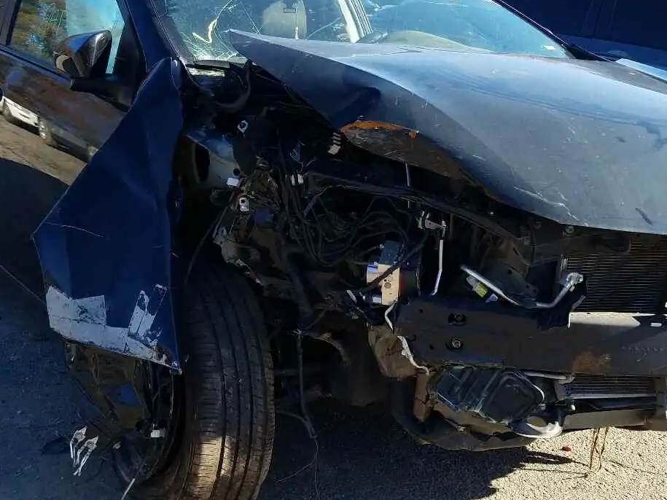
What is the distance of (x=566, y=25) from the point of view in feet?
21.8

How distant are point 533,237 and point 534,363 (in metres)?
0.31

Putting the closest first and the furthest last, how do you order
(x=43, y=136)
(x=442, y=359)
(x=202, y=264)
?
(x=442, y=359) → (x=202, y=264) → (x=43, y=136)

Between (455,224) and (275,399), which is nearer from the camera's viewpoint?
(455,224)

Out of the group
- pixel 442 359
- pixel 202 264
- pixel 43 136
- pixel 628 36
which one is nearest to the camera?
pixel 442 359

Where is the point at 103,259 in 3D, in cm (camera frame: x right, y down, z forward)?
(-64, 2, 266)

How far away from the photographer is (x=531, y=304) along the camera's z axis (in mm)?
2287

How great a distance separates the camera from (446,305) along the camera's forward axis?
7.41 feet

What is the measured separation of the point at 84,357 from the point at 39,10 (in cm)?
158

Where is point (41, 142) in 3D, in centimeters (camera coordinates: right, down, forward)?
(-104, -38, 339)

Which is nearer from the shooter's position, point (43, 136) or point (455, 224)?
point (455, 224)

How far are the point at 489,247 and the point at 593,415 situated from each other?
59 centimetres

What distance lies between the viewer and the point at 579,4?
6.63 metres

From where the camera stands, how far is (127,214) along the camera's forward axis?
2657 millimetres

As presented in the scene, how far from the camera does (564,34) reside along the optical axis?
260 inches

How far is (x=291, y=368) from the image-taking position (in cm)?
280

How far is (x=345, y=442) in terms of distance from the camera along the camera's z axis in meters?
3.37

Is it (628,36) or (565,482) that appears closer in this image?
(565,482)

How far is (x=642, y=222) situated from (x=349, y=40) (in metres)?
1.45

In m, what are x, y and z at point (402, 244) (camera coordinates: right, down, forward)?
(0.17, -0.01, 2.33)

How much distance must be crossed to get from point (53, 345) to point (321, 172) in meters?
2.08

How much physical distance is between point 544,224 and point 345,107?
57 centimetres

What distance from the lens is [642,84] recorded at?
3053 mm
